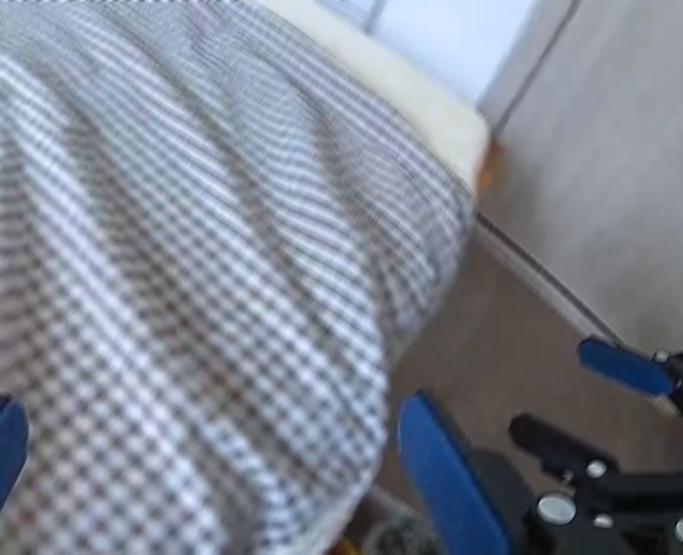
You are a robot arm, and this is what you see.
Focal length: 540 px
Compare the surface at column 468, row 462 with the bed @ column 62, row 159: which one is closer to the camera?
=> surface at column 468, row 462
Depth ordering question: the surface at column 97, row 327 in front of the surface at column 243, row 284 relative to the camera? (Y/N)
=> Y.
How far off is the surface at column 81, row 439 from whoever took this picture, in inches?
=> 9.6
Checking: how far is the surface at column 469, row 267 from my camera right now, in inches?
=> 47.8
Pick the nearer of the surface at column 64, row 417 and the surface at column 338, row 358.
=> surface at column 64, row 417
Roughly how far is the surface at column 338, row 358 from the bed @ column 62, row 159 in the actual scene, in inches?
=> 9.2
